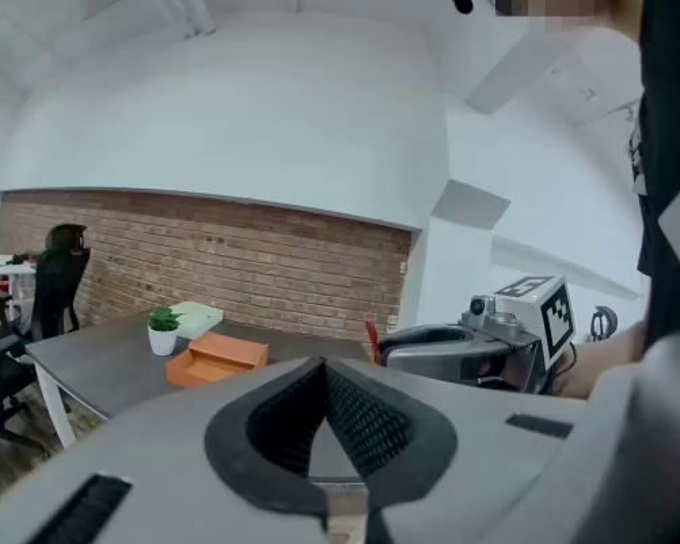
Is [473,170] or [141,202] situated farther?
[141,202]

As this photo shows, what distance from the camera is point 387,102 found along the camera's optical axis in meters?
0.990

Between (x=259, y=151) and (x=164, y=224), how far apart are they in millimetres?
747

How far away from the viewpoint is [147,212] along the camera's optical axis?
3.161 feet

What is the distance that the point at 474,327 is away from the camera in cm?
20.7

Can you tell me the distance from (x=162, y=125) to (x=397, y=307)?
1842mm

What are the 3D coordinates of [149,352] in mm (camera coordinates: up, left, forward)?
(-299, 665, 538)

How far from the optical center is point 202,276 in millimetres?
1036

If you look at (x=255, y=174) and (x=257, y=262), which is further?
(x=257, y=262)

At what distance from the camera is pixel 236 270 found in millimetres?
1063

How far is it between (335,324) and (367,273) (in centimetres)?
34.0

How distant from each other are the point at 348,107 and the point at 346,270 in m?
0.938

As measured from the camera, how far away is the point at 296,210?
1097 millimetres

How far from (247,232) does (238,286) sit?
1.019ft

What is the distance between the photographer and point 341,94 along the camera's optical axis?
95.5 cm

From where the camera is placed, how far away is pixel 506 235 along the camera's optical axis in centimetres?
110.5

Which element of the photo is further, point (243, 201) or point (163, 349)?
point (243, 201)

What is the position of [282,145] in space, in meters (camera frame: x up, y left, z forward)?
(0.660, 0.291, 0.934)

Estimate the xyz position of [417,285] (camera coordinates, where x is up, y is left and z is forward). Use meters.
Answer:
(-0.073, -0.402, 1.044)

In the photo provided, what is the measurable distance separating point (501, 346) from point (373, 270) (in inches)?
40.05

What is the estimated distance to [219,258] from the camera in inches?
41.19
